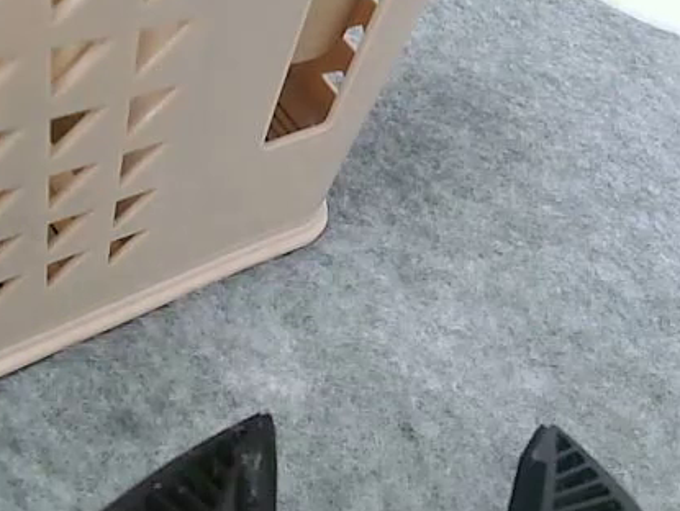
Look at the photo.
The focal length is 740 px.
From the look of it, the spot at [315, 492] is 7.5 inches from the camera.
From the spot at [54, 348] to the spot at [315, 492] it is 3.1 inches.
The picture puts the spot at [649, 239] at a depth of 10.7 inches.
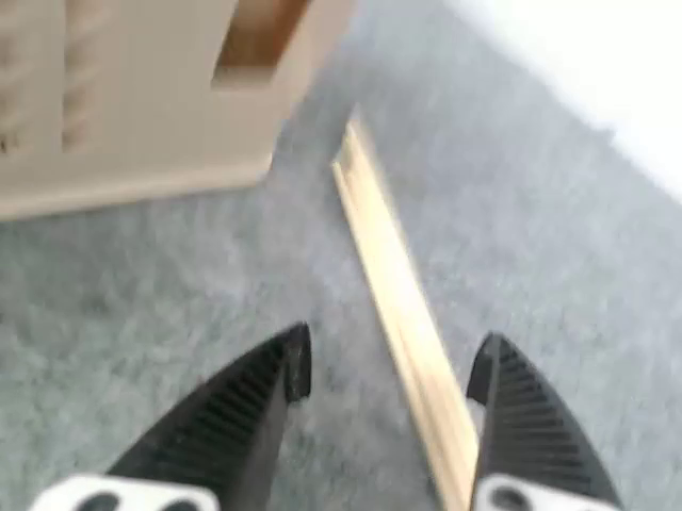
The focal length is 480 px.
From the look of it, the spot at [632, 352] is 10.4 inches from the camera.
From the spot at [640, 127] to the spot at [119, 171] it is 14.5 inches.
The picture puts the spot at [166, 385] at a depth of 6.4 inches.
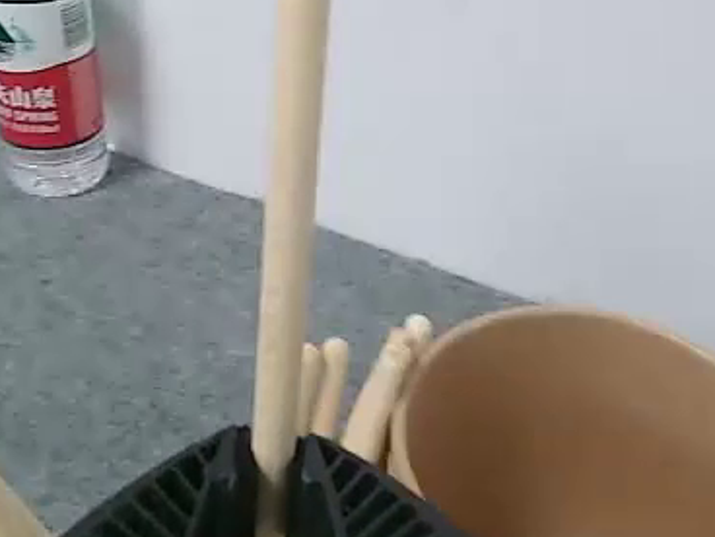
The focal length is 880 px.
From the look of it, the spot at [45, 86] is 18.9 inches from the camera.
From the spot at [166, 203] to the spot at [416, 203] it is 5.9 inches.
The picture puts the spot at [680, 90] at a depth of 15.6 inches.
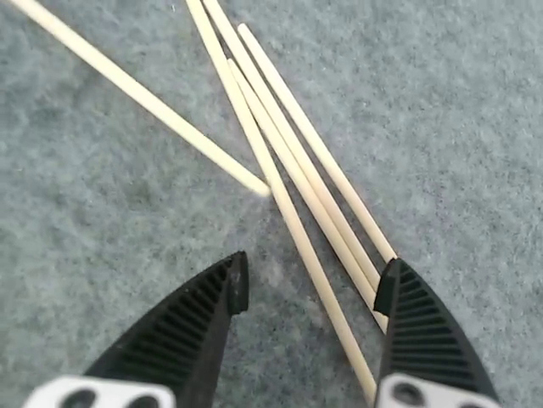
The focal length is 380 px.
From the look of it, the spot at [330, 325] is 6.2 inches from the camera.
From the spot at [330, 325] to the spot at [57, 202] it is 4.4 inches.
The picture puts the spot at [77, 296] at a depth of 5.2 inches.
